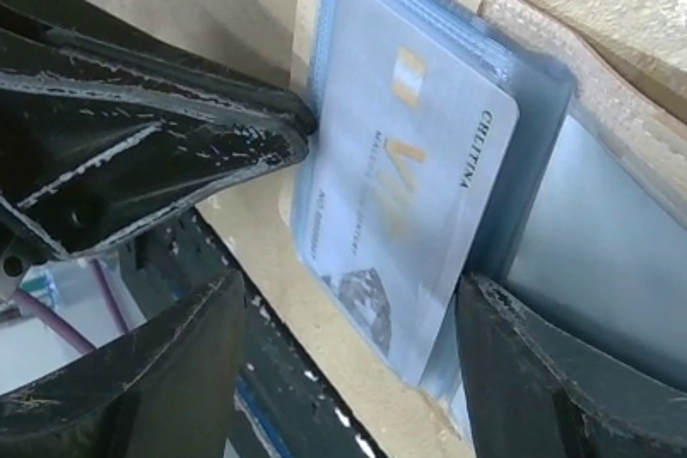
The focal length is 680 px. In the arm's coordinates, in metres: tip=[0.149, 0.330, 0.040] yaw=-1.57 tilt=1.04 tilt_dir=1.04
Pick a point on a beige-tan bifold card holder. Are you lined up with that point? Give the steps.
Beige-tan bifold card holder: at (655, 246)
Where the gripper would land if it went straight down: (405, 265)
Offset right in the picture ~ 0.053 m
Offset up in the picture ~ 0.024 m
Picture right, in the arm's axes = (cos(yaw), sin(yaw)) = (cos(-1.57), sin(-1.57)) = (0.001, -1.000)
Picture up, in the arm's axes = (-sin(yaw), cos(yaw)) = (1.000, 0.001)
Move = offset right * picture right + offset up * picture up = 0.053 * (0.001, -1.000) + 0.024 * (1.000, 0.001) = (0.024, -0.053) m
Goal = tip + move = (0.149, 0.330) + (0.024, -0.053) = (0.173, 0.277) m
Length of the move = sqrt(0.024**2 + (-0.053)**2) = 0.058 m
Lined up (within 0.02 m)? 0.058 >= 0.02, so no
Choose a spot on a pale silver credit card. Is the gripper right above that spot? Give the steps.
Pale silver credit card: at (416, 122)
Where the gripper would land if it went straight down: (405, 265)
Offset right in the picture ~ 0.003 m
Offset up in the picture ~ 0.035 m
Picture right, in the arm's axes = (cos(yaw), sin(yaw)) = (cos(-1.57), sin(-1.57)) = (0.001, -1.000)
Picture up, in the arm's axes = (-sin(yaw), cos(yaw)) = (1.000, 0.001)
Move = offset right * picture right + offset up * picture up = 0.003 * (0.001, -1.000) + 0.035 * (1.000, 0.001) = (0.035, -0.003) m
Goal = tip + move = (0.149, 0.330) + (0.035, -0.003) = (0.184, 0.327) m
Length of the move = sqrt(0.035**2 + (-0.003)**2) = 0.035 m
Lined up (within 0.02 m)? 0.035 >= 0.02, so no
